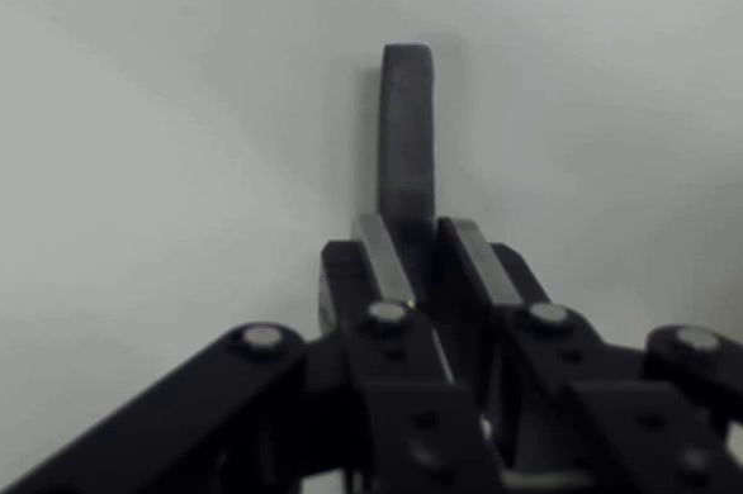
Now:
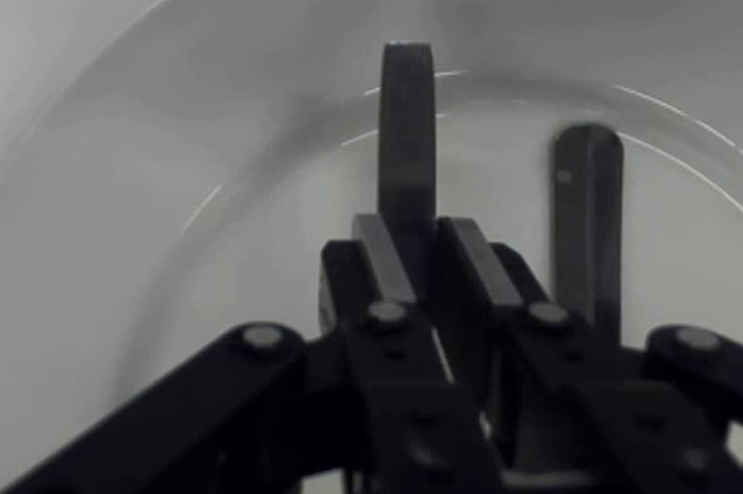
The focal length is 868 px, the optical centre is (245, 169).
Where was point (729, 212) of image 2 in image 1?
out of view
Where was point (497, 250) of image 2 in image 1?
on the gripper
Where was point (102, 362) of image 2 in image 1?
out of view
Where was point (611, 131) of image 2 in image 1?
out of view
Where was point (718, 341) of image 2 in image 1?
on the gripper
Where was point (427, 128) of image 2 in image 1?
moved
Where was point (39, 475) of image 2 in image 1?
on the gripper
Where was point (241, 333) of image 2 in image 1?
on the gripper
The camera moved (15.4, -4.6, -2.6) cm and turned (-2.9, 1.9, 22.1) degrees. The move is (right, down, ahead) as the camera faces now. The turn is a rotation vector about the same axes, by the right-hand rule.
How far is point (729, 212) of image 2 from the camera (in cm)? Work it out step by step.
In image 1: out of view, so can't triangulate
Depth by eye ~ 19.9 cm
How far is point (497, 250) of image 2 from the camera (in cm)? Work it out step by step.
In image 1: it moves with the camera, so can't triangulate
Depth by eye ~ 15.4 cm
